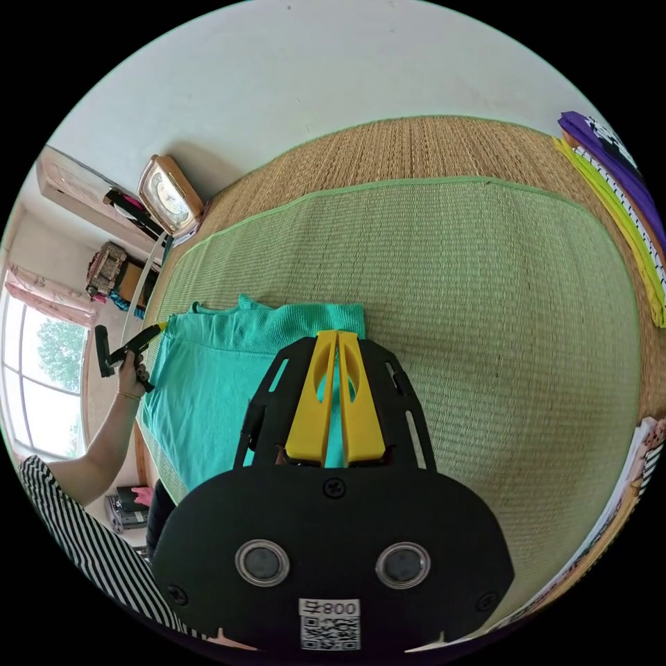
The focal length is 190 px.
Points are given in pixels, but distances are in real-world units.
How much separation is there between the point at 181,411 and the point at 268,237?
0.388 metres

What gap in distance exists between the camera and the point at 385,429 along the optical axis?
2.60 inches

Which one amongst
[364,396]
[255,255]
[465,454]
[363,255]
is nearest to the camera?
[364,396]

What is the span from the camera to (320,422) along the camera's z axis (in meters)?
0.069

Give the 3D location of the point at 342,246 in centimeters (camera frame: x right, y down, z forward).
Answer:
(0.9, -11.5, 22.8)

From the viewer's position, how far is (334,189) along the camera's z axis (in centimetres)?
26.1

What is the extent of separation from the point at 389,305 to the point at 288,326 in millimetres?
110

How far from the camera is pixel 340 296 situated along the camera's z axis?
212 mm

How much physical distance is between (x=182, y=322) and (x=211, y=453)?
0.296 m

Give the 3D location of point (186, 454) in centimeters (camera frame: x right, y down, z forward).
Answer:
(-30.0, 23.1, 28.0)

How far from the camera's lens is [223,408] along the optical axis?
250mm

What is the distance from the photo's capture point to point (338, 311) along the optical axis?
0.635 ft

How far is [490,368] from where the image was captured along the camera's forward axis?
0.130m

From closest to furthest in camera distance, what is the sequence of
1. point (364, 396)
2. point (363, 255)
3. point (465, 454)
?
point (364, 396)
point (465, 454)
point (363, 255)

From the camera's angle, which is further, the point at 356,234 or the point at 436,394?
the point at 356,234

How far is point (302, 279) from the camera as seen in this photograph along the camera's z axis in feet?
0.795

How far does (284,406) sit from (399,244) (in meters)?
0.201

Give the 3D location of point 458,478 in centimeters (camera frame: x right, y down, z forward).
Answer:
(10.4, 11.7, 11.8)

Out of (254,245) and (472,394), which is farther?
(254,245)

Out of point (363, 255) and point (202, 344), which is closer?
point (363, 255)

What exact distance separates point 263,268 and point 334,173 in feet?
0.701

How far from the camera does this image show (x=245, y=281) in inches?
11.91

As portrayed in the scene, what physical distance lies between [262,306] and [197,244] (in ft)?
1.673
